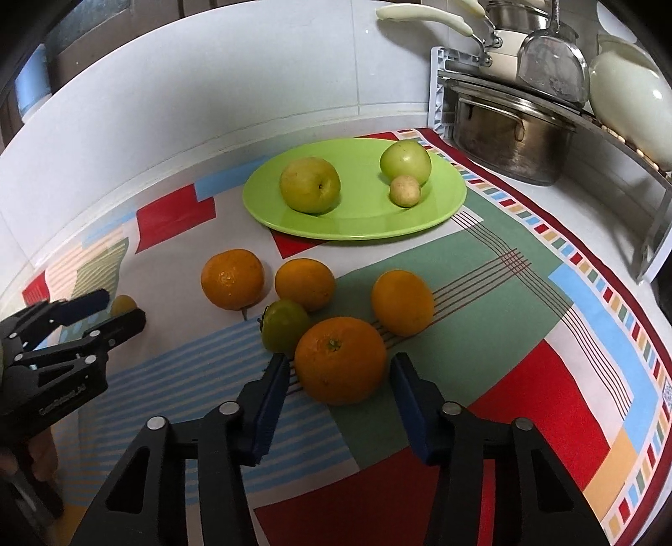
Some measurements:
Q1. Where along the depth axis is point (x=294, y=221), counting from the camera?
A1. 19.0 centimetres

Q2. Of point (x=429, y=133) and point (x=477, y=191), which one is farther from the camera?
A2. point (x=429, y=133)

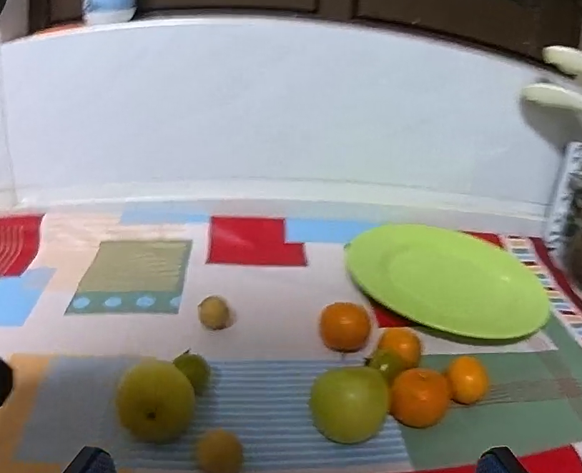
Q3. Where along the depth axis is point (x=214, y=77), counting from the camera?
A3. 46.1 centimetres

Q4. Of point (x=528, y=46) and point (x=412, y=451), which one is farther from the camera?
A4. point (x=528, y=46)

